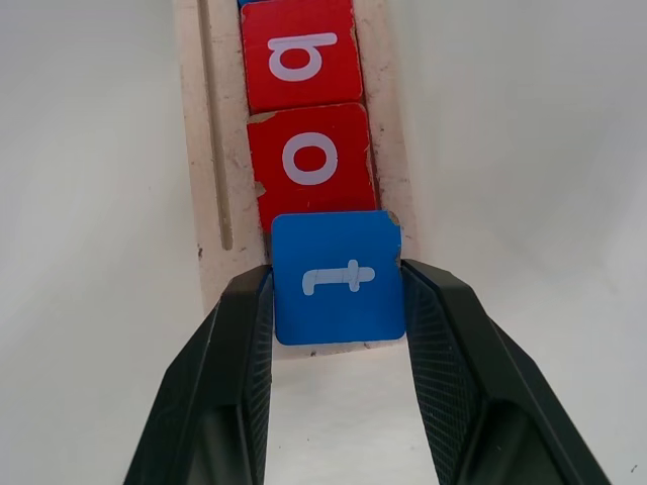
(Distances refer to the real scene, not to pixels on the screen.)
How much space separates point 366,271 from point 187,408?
0.050m

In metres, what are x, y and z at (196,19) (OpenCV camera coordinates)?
(-0.036, -0.065, 0.116)

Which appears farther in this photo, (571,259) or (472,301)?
(571,259)

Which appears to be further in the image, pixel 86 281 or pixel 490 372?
pixel 86 281

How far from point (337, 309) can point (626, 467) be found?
100 millimetres

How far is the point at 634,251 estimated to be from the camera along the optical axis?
0.119m

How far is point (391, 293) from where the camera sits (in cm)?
9.4

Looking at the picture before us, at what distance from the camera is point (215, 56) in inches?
4.53

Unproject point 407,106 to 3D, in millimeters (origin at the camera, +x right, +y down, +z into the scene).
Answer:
(26, -39, 115)

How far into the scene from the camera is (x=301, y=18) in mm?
112

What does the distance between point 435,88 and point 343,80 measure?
2.8 cm

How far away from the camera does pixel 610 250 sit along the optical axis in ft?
0.392

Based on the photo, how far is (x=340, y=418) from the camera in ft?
0.360

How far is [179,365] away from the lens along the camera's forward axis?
64 millimetres

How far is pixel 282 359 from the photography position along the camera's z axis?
0.109m

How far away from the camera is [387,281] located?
0.094 m

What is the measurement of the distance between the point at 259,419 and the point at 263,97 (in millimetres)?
83

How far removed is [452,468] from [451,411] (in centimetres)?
1.0

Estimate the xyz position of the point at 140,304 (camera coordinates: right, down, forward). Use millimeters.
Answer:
(-53, 19, 119)

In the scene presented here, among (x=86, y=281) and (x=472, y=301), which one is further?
(x=86, y=281)

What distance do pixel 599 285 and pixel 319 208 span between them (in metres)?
0.088
